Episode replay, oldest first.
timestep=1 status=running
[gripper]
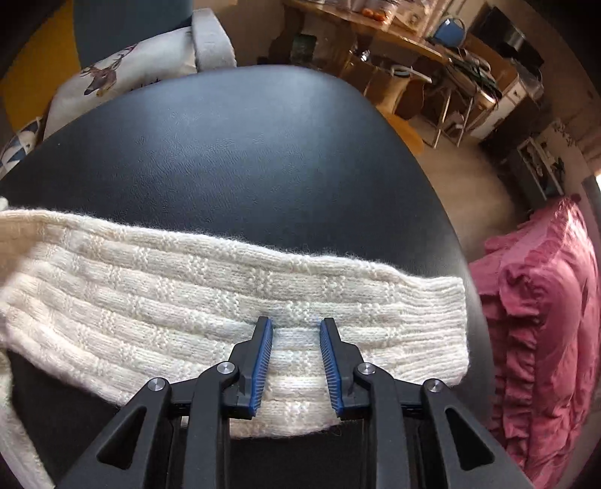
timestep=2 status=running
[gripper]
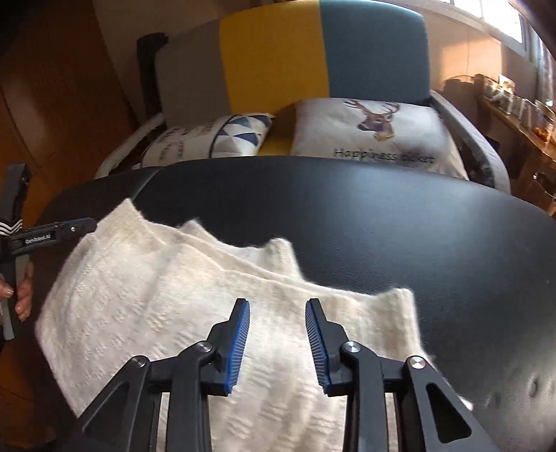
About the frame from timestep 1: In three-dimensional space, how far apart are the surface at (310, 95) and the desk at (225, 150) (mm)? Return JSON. {"value_mm": 122}
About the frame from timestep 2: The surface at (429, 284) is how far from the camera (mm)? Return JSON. {"value_mm": 173}
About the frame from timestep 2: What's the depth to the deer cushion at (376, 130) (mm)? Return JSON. {"value_mm": 516}
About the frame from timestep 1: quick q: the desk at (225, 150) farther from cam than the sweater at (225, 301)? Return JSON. {"value": true}
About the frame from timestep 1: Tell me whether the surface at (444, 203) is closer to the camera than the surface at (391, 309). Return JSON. {"value": false}
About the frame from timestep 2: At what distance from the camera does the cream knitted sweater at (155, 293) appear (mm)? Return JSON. {"value_mm": 177}
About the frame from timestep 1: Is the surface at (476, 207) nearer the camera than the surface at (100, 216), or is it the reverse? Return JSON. {"value": "surface at (100, 216)"}
